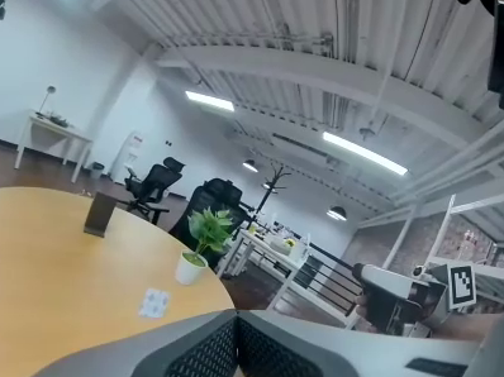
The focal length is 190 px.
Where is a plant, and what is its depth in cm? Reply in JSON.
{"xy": [209, 227], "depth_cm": 66.1}
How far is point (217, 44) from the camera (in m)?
2.47
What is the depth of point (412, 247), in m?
2.56
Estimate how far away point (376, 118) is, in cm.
221.9
